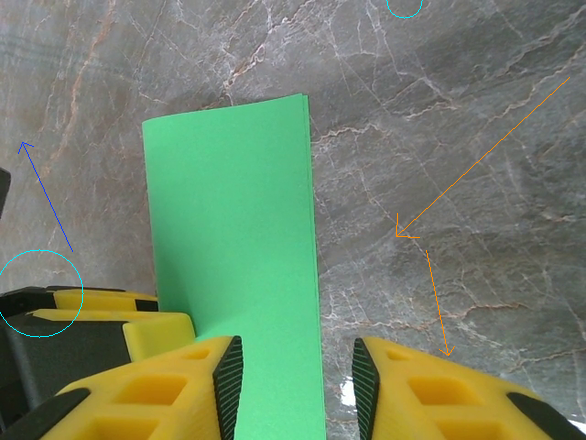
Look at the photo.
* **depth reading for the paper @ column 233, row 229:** 16.0 cm
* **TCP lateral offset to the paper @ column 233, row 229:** Left by 2.8 cm
